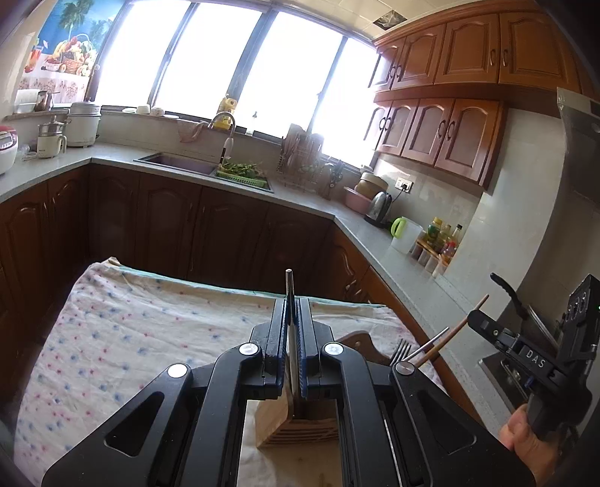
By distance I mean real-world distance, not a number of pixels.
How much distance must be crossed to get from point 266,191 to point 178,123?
2.907 feet

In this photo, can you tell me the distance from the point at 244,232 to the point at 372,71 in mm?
1556

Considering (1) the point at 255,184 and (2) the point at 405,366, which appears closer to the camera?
(2) the point at 405,366

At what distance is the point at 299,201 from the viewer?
1.241m

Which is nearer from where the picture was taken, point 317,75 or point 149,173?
point 149,173

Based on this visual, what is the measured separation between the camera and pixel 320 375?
7.1 cm

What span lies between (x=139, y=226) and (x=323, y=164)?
4.001 ft

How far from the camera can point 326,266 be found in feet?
3.984

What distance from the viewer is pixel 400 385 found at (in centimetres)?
5.9

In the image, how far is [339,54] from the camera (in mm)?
1407

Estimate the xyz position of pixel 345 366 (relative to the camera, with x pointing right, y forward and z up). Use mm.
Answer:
(19, 70, -41)

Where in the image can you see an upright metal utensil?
[289, 289]

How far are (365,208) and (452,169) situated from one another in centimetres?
73.8

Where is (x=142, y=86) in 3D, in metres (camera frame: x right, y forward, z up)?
(-1.185, 1.254, 1.295)

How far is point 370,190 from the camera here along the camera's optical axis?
1492mm

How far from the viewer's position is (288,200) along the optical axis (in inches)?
46.53

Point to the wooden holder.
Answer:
[296, 423]

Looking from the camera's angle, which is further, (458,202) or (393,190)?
(393,190)

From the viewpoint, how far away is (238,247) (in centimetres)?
125.3
